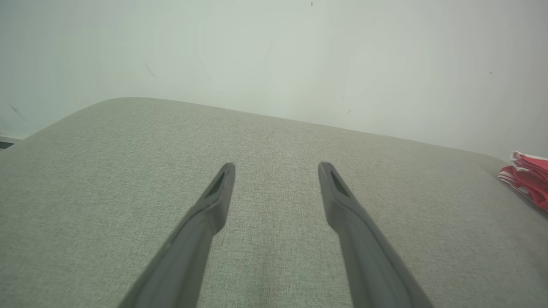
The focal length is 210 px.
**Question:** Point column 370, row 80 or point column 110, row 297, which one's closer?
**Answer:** Point column 110, row 297

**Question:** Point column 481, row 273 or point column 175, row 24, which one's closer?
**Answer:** Point column 481, row 273

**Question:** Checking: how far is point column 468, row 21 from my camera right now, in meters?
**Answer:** Approx. 0.510 meters

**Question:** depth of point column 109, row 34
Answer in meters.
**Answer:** Approx. 0.511 meters

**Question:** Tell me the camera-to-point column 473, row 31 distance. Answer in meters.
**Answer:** Approx. 0.523 meters

